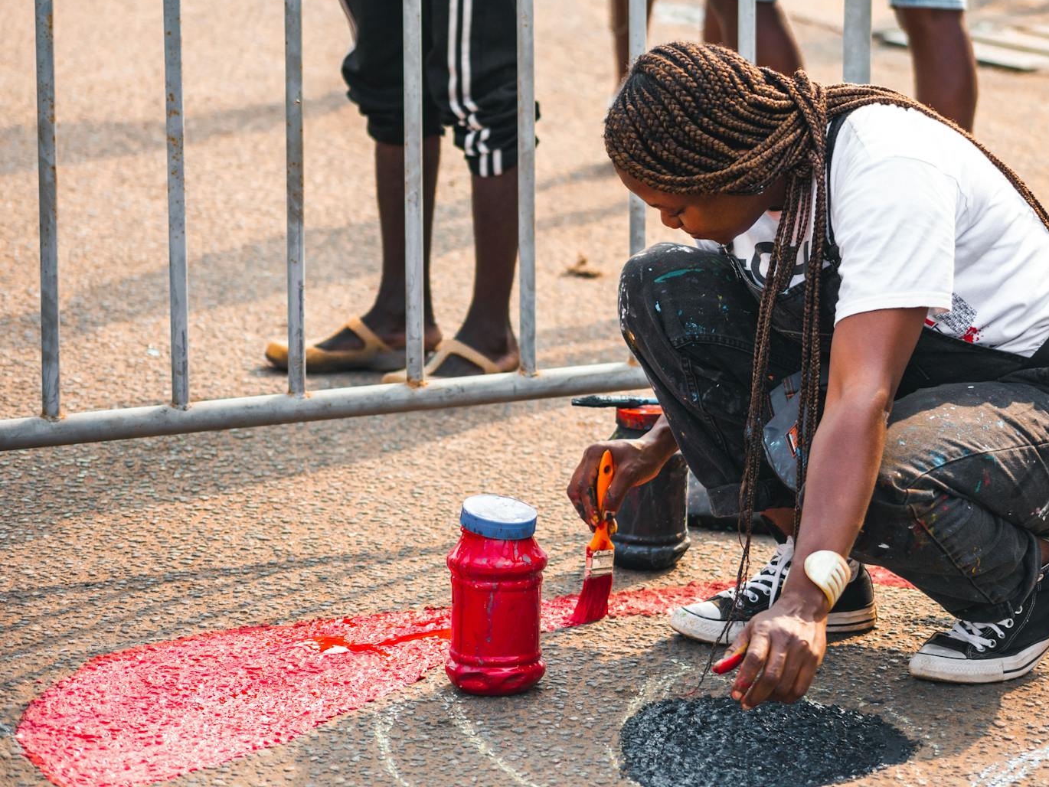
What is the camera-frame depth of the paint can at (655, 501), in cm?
602.0
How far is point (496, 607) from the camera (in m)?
4.984
